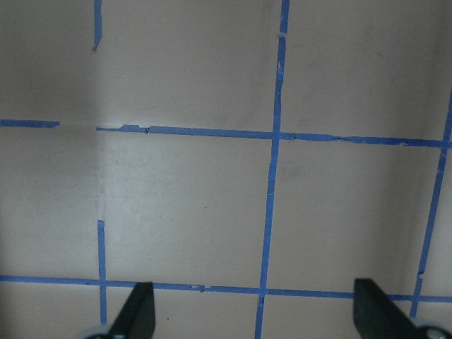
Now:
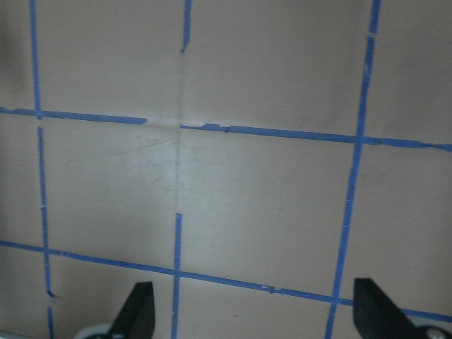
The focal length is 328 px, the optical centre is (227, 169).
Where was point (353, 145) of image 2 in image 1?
[271, 141]
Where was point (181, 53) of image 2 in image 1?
[93, 51]
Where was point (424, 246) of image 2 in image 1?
[340, 233]
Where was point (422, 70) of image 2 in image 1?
[328, 69]
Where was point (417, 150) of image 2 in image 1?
[327, 143]
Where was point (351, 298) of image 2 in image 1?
[278, 287]
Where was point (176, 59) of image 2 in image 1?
[88, 58]
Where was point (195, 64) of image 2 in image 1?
[109, 63]
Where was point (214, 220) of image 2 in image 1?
[139, 224]
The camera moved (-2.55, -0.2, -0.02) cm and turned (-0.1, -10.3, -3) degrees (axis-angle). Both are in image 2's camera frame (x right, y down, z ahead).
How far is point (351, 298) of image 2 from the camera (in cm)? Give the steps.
Match in image 1: (278, 287)
Lens distortion: small
With the camera's turn undone = (278, 287) rotated by (0.1, 10.3, 3) degrees = (334, 296)
Shift in x = 334 − 351 = -17 px
Pixels from centre = 334 − 227 = 107 px
Depth = (focal length × move right − pixels from centre × move ahead) / shift = (328 × (-2.55) − 107 × (-0.02)) / (-17) = (-836.4 − (-2.14)) / (-17) = -834.26 / (-17) = 49.1 cm
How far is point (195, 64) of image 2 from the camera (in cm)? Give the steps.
Match in image 1: (109, 63)
Lens distortion: small
With the camera's turn undone = (109, 63) rotated by (0.1, 10.3, 3) degrees = (177, 63)
Shift in x = 177 − 195 = -18 px
Pixels from centre = 177 − 227 = -50 px
Depth = (focal length × move right − pixels from centre × move ahead) / shift = (328 × (-2.55) − (-50) × (-0.02)) / (-18) = (-836.4 − 1) / (-18) = -837.4 / (-18) = 46.5 cm
